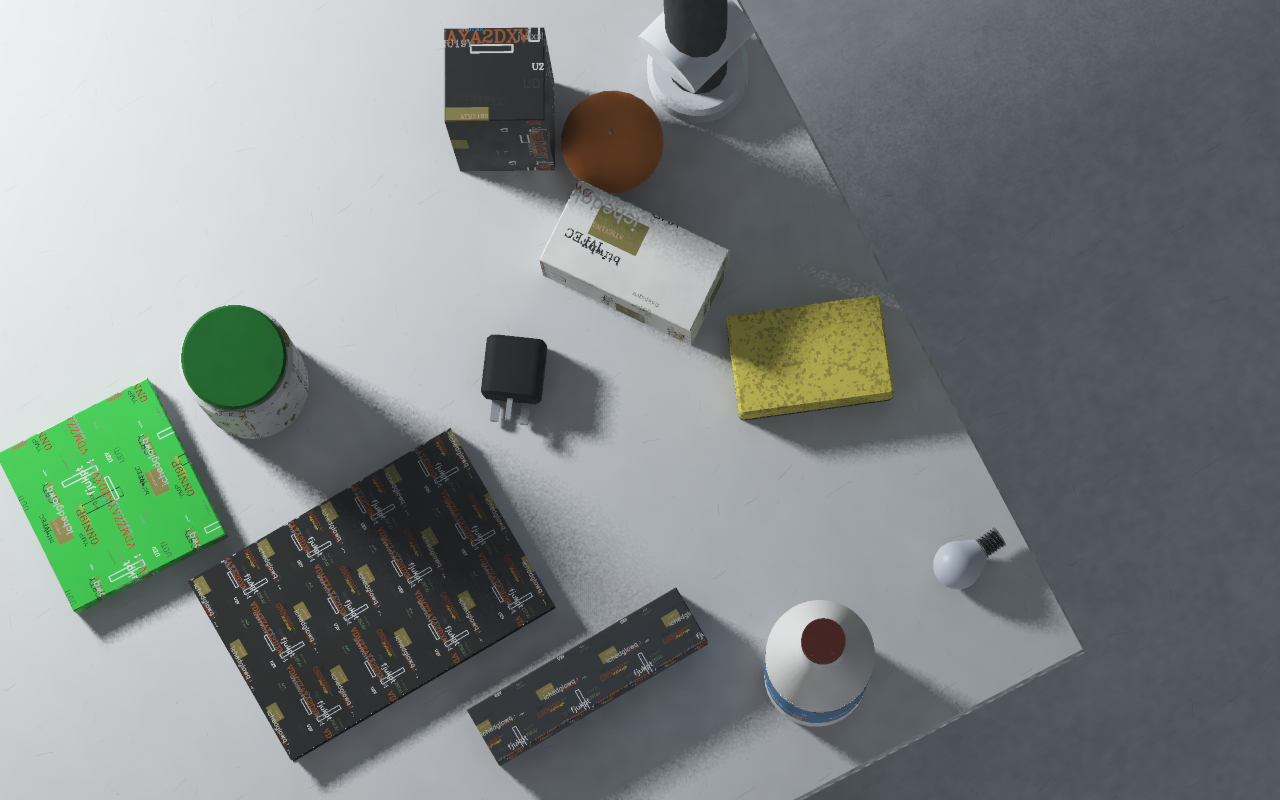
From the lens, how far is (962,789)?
4.117m

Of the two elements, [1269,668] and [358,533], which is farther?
[1269,668]

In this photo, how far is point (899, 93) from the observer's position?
13.784ft

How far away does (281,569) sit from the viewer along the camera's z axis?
348.0cm

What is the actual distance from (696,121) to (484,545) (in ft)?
1.162

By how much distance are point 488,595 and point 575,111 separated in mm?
362

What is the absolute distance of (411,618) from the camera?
347.3 cm

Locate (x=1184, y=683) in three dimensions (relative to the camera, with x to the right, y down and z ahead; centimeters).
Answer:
(47.4, 24.7, 412.6)

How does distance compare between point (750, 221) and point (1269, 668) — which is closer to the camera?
point (750, 221)

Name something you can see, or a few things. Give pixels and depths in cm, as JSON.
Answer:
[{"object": "jar", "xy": [244, 371], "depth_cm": 337.0}, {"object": "box", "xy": [635, 262], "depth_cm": 345.0}]

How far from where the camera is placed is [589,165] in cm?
347.3

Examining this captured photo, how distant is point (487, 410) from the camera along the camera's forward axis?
3511 millimetres

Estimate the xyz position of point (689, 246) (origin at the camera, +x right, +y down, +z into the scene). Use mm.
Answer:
(36, -112, 3451)

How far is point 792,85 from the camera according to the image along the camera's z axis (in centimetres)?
420.4

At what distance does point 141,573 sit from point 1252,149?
1204mm

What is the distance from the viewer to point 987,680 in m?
3.477
